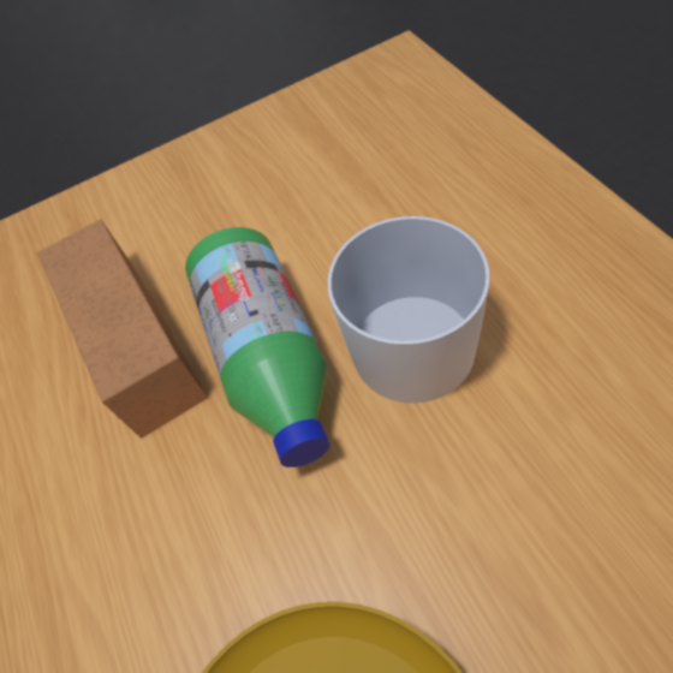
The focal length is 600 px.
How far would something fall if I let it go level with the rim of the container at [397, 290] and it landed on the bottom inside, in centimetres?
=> 7.4
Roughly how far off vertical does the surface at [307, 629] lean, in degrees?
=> 55
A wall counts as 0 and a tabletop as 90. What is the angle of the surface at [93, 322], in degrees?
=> 90
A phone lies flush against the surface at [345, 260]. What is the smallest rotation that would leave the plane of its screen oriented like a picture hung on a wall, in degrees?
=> 2
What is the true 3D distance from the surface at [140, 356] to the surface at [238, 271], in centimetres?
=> 7.9
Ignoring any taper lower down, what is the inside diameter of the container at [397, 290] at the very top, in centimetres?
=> 8.6
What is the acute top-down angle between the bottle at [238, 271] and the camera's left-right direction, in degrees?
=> 68
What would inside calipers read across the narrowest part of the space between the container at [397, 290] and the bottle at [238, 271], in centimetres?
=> 1.6
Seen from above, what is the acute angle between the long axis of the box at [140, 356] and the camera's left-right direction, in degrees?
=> 58
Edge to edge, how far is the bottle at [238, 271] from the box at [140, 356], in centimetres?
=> 1.6
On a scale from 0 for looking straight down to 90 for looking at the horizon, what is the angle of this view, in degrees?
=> 34
